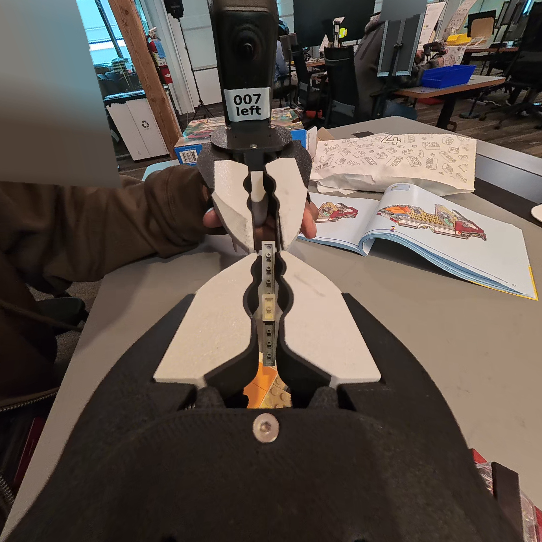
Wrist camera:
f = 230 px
Compared with point [120, 69], is point [498, 82] farther from the camera? Yes or no? No.
Quick sanity check: point [159, 374] more than 0.1 m out from the camera? Yes or no? No.
Point [454, 386] and point [197, 116]: distance? 5.84 m.
How long would a straight line from point [498, 82] to point [522, 148] be? 1.01 m.
Depth to point [522, 148], please. 2.33 m.
Say how far point [159, 374] is from point [120, 69]. 5.47 m.
